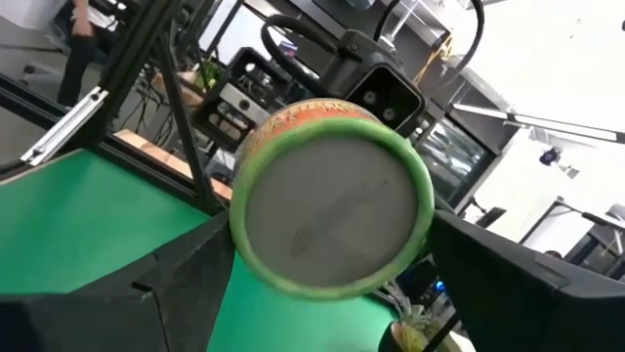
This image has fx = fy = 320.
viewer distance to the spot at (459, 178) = 503.6 centimetres
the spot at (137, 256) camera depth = 40.5 centimetres
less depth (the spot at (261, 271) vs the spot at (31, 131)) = the spot at (261, 271)
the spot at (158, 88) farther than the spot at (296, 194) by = 144.7 centimetres
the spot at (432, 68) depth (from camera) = 468.4 centimetres
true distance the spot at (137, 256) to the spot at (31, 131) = 29.4 centimetres
